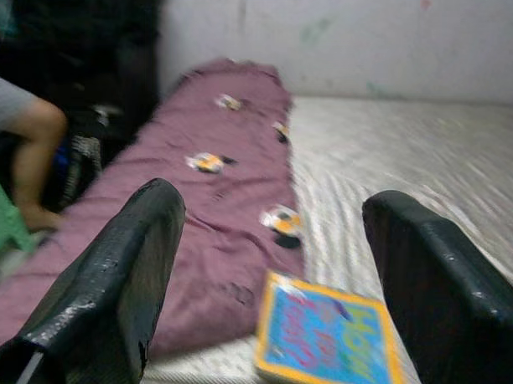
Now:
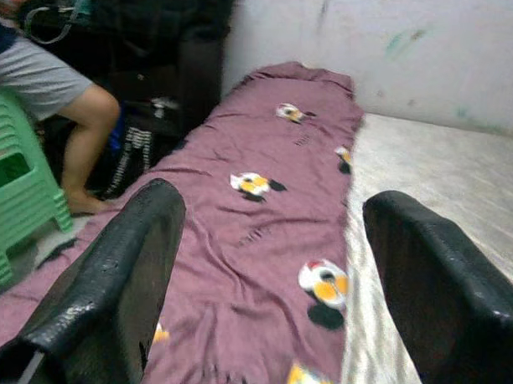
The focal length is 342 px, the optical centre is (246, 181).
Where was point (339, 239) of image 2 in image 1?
[287, 190]
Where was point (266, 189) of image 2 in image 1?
[220, 163]
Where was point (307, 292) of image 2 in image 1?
[269, 228]
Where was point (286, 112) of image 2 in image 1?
[224, 102]
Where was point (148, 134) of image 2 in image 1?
[94, 140]
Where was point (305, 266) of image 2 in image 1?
[264, 211]
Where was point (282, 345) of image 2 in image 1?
[259, 262]
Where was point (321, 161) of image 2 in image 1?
[262, 137]
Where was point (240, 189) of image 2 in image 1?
[197, 167]
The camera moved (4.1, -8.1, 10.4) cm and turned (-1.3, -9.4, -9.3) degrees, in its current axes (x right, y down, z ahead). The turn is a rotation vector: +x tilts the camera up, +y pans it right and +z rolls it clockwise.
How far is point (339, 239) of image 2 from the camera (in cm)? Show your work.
Match in image 1: (287, 190)
Lens distortion: small
Corrected for the turn = (287, 190) rotated by (1.3, 9.4, 9.3) degrees = (344, 194)
Disparity in y = 194 − 239 = -45 px
Pixels from centre = 194 − 181 = 13 px
Depth = (focal length × move down − pixels from centre × move ahead) ÷ disparity = (342 × (-8.1) − 13 × 10.4) ÷ (-45) = (-2770.2 − 135.2) ÷ (-45) = -2905.4 ÷ (-45) = 64.6 cm
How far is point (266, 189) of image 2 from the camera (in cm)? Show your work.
Match in image 1: (220, 163)
Lens distortion: small
Corrected for the turn = (220, 163) rotated by (1.3, 9.4, 9.3) degrees = (280, 156)
Disparity in y = 156 − 189 = -33 px
Pixels from centre = 156 − 181 = -25 px
Depth = (focal length × move down − pixels from centre × move ahead) ÷ disparity = (342 × (-8.1) − (-25) × 10.4) ÷ (-33) = (-2770.2 − (-260)) ÷ (-33) = -2510.2 ÷ (-33) = 76.1 cm
